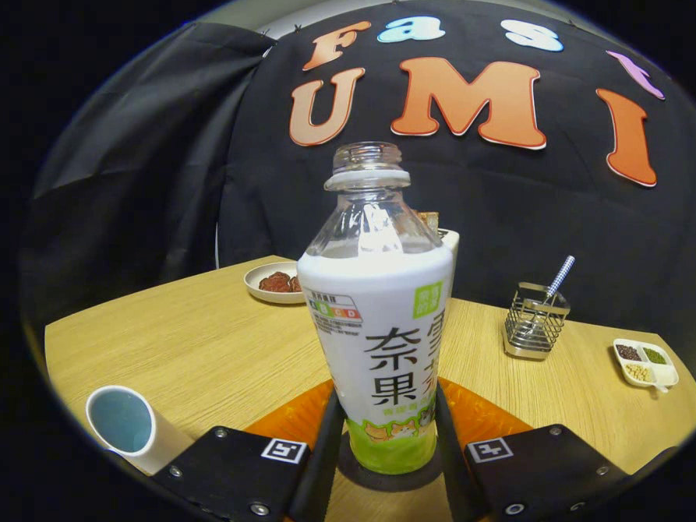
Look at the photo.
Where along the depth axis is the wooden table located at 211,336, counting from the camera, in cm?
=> 33.3 centimeters.
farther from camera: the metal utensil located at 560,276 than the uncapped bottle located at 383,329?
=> Yes.
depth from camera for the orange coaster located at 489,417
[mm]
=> 77 millimeters.
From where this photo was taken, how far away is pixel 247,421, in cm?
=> 18.6 centimeters.
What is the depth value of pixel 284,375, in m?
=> 0.259 meters.
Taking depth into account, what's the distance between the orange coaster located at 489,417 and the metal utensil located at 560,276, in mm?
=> 340 millimeters.
